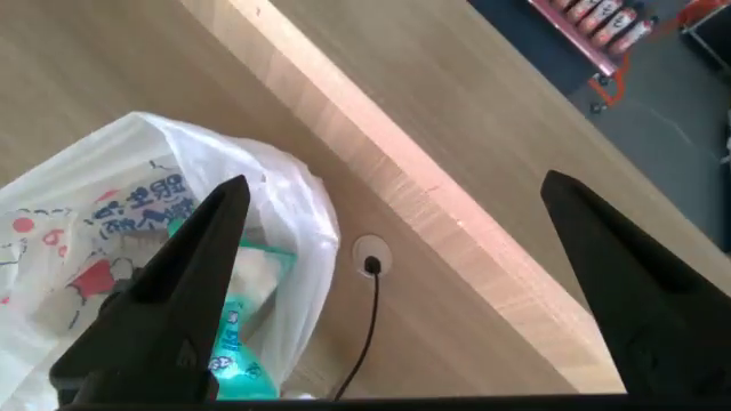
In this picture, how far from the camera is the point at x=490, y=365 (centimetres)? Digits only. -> 55.3
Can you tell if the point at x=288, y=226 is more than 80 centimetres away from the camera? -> Nope.
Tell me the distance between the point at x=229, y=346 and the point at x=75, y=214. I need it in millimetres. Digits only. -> 181
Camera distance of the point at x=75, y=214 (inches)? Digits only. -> 13.0
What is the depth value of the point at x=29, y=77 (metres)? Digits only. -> 0.421
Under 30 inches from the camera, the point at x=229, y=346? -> Yep.
